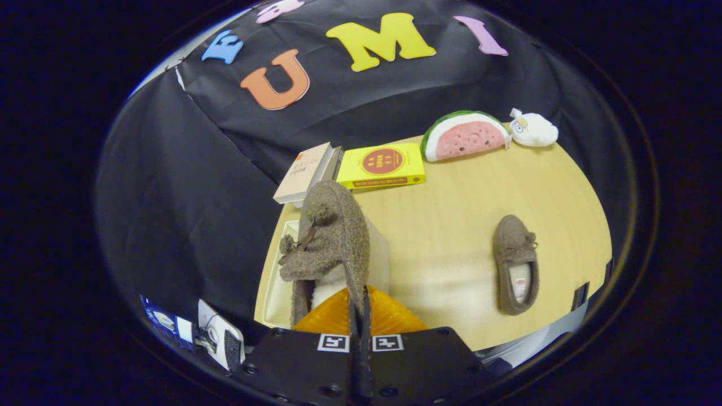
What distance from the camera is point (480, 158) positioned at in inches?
19.24

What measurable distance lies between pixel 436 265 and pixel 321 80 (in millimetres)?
861

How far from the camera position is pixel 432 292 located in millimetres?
308

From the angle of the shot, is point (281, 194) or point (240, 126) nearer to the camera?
point (281, 194)

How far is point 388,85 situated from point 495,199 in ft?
2.081

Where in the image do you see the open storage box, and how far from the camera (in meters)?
[276,293], 0.297 meters

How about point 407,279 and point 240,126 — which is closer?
point 407,279

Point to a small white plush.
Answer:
(533,129)

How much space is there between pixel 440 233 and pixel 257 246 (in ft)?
3.147

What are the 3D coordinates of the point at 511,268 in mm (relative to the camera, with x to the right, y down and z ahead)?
(267, 132, 231)

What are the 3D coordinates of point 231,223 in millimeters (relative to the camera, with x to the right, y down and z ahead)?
(-728, 108, 777)

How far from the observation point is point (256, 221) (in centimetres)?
91.0

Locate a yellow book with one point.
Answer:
(383, 165)

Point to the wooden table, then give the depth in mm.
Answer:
(462, 192), 444 mm

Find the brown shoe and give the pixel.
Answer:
(330,242)

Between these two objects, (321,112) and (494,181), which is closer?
(494,181)

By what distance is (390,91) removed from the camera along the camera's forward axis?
608mm

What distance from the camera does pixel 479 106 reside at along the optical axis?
585 mm

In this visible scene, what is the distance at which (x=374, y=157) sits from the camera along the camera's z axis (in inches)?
22.77

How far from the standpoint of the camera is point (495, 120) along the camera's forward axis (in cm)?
40.5

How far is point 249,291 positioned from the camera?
760mm

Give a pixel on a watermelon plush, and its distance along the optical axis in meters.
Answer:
(463, 135), 0.442 meters

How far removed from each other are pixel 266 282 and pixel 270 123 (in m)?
0.812
